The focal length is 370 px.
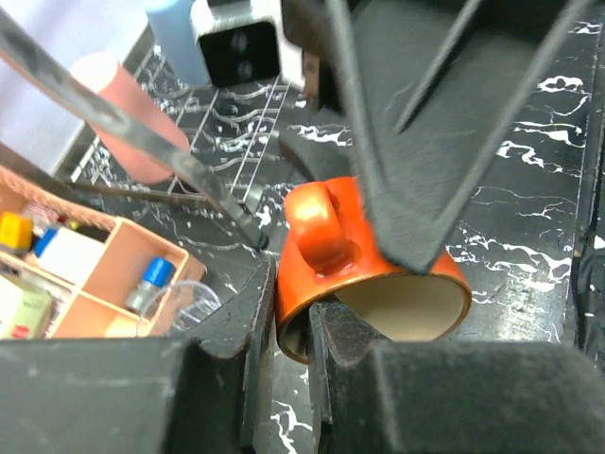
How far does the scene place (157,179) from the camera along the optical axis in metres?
0.449

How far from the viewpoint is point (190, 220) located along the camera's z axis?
1.559 feet

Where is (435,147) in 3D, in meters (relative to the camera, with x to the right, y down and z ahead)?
(0.034, -0.020, 0.089)

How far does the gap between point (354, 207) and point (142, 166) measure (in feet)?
1.248

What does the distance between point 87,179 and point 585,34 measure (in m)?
0.701

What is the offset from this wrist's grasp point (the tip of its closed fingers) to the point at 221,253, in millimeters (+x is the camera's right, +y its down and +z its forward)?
(-86, 9, 294)

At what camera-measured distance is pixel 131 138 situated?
0.273 metres

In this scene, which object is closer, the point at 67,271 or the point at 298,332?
the point at 298,332

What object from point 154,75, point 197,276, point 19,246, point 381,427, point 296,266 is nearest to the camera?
point 381,427

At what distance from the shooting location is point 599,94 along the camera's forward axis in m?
0.411

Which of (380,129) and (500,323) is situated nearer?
(380,129)

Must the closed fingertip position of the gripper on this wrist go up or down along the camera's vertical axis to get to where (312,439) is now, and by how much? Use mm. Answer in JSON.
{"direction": "down", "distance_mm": 170}

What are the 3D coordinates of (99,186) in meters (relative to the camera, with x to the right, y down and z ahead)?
(-0.286, -0.062, 0.539)

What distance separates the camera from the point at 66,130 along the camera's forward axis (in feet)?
1.985

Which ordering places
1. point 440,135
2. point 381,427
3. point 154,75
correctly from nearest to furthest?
point 381,427 < point 440,135 < point 154,75

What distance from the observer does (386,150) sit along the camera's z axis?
91mm

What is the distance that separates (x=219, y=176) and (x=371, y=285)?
0.402 m

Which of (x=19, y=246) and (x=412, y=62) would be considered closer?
(x=412, y=62)

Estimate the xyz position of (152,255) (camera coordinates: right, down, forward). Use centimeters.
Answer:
(-16.7, 3.1, 43.3)

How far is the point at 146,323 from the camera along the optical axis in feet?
1.252

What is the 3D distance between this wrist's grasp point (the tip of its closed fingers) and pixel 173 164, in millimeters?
189

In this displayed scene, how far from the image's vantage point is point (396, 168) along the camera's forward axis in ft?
0.291

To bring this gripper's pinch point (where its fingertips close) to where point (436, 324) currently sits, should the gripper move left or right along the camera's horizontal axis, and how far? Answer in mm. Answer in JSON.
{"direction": "right", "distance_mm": 51}

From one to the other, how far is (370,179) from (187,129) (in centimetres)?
51.8

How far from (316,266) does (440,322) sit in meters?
0.058

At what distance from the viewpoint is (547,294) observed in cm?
33.6

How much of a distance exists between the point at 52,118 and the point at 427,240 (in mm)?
679
